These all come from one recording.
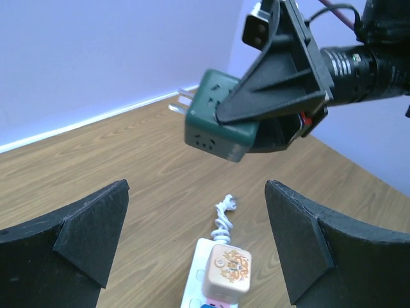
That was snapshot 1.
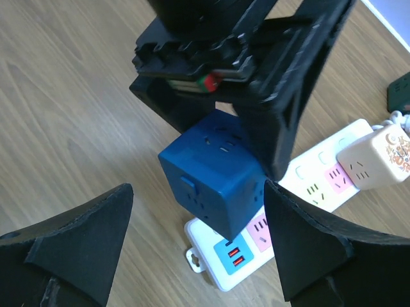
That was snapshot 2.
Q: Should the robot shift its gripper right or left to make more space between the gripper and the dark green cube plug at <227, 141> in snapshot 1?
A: left
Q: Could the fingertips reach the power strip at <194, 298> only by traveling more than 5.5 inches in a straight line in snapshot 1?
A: yes
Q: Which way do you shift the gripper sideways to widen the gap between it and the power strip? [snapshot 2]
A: left
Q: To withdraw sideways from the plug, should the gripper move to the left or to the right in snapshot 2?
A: left
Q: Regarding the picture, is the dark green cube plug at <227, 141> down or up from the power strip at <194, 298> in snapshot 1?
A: up
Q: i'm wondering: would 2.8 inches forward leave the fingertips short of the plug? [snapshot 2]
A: yes
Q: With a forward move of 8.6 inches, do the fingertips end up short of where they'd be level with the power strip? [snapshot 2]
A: no
